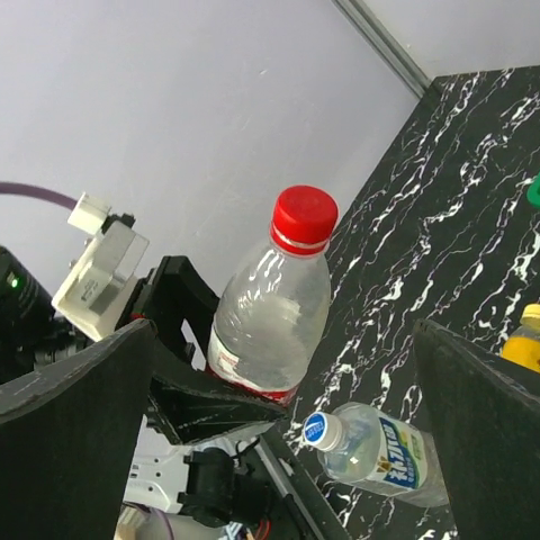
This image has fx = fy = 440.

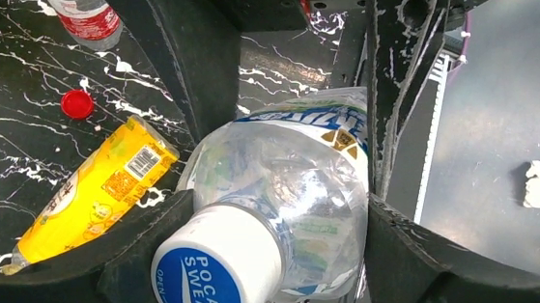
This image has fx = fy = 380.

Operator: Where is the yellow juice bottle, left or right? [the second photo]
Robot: left
